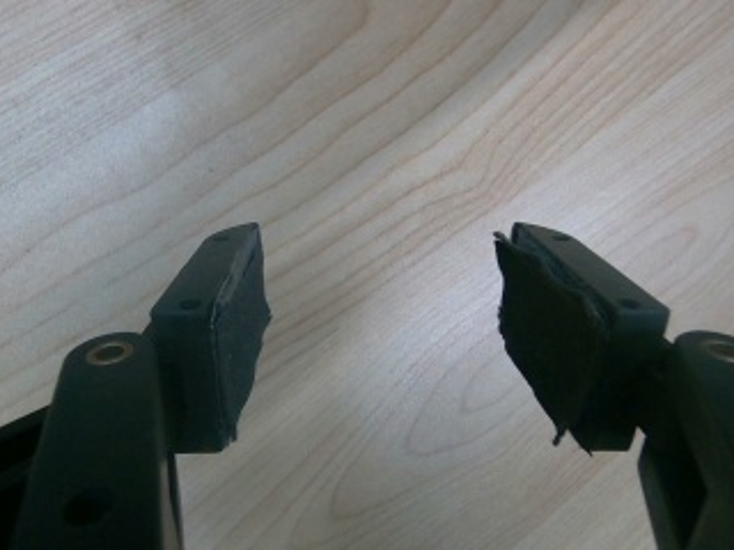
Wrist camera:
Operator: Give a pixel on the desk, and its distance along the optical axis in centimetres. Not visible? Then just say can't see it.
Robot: (381, 138), 15.6cm
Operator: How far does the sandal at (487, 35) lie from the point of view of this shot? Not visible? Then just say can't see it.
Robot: can't see it
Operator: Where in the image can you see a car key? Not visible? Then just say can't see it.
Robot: can't see it
